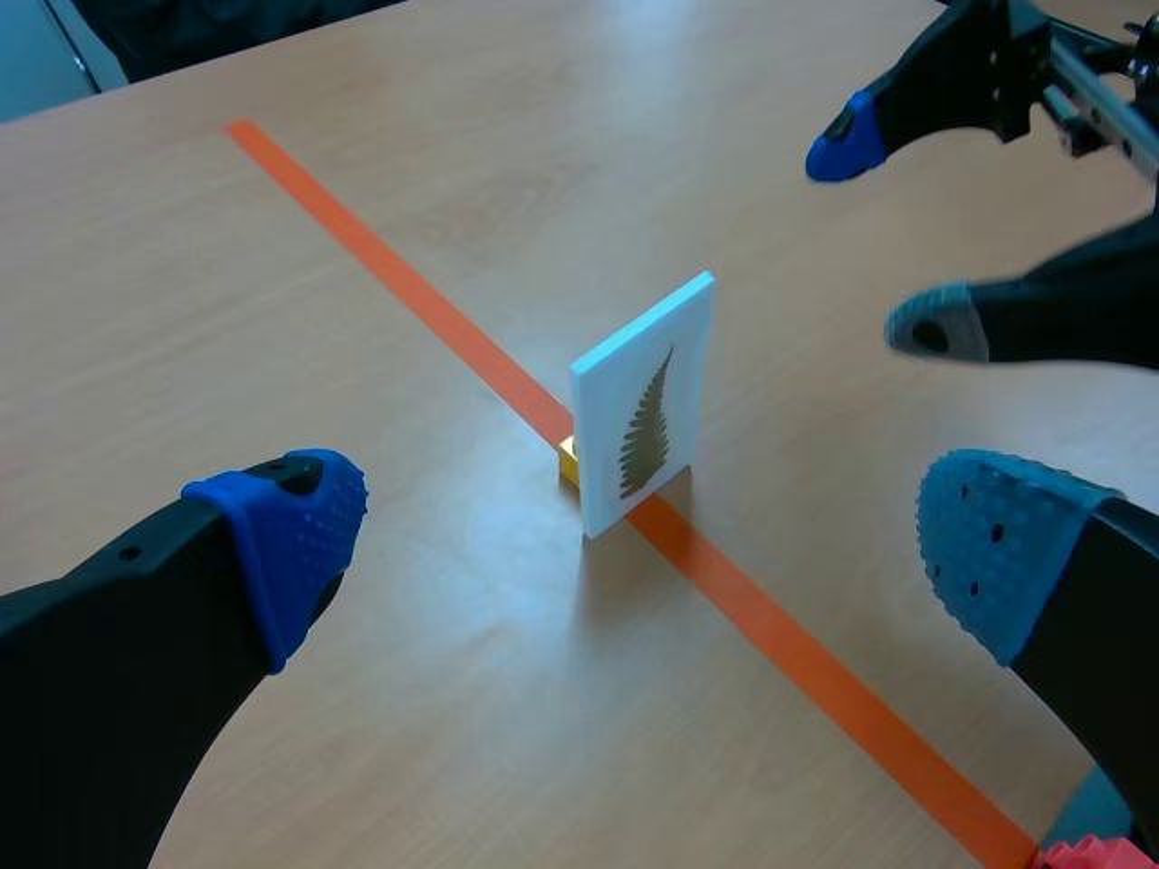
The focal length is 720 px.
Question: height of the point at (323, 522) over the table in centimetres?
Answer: 18.6 cm.

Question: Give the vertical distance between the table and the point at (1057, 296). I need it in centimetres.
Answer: 14.3 cm.

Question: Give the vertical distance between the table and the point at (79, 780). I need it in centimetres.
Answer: 20.2 cm.

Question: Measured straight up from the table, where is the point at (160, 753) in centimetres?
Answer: 19.3 cm.

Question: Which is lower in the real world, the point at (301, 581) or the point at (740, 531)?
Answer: The point at (740, 531).

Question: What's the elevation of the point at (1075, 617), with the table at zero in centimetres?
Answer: 19.8 cm.

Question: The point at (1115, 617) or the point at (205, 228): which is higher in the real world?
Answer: The point at (1115, 617).

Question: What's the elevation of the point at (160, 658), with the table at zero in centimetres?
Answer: 20.0 cm.

